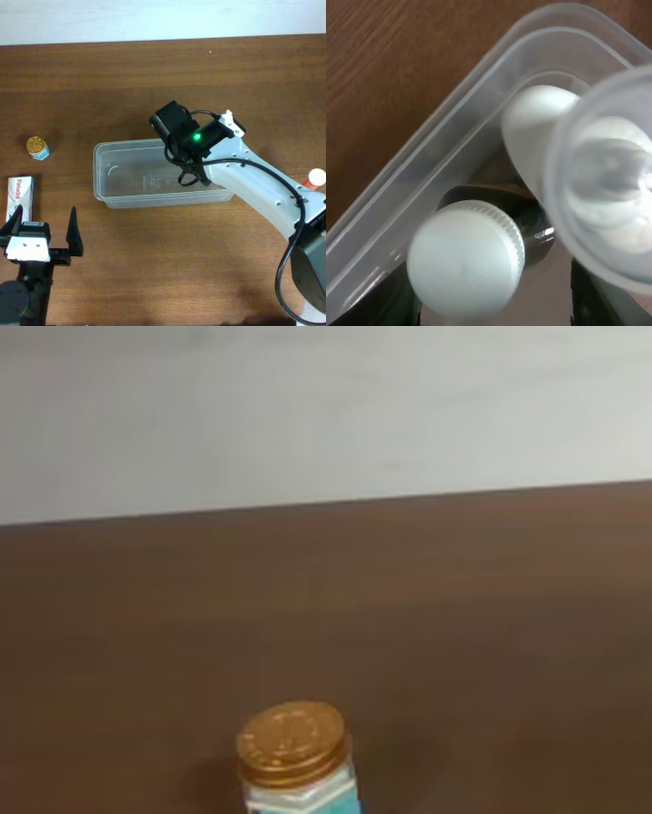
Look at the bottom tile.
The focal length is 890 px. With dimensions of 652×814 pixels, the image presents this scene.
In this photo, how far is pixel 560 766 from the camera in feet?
1.17

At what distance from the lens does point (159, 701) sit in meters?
0.45

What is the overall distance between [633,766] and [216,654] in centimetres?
22.6

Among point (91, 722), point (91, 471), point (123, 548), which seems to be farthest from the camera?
point (91, 471)

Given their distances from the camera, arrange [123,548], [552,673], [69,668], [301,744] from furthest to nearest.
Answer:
[123,548]
[69,668]
[552,673]
[301,744]

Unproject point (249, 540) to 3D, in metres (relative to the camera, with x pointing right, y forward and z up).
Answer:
(-0.046, 0.600, 0.019)

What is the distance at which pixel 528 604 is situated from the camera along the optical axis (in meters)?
0.47

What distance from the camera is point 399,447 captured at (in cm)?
61.7

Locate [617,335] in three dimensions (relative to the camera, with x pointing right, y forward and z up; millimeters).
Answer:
(190, 561, 155)

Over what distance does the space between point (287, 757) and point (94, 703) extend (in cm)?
17.2

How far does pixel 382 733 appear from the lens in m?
0.40

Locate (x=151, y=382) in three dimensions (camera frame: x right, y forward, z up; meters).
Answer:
(-0.108, 0.619, 0.122)

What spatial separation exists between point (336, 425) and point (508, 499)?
0.414 ft

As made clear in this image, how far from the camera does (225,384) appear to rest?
613 mm

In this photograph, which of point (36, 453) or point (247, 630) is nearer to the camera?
point (247, 630)

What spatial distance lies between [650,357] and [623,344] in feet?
0.07

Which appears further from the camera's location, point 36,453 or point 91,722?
point 36,453

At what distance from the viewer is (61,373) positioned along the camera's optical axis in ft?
2.05

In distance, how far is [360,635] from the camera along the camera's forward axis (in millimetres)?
475

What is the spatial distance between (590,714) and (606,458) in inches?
10.68

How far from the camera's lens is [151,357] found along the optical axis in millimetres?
612

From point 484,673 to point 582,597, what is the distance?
3.45 inches

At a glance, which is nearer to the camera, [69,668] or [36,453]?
[69,668]
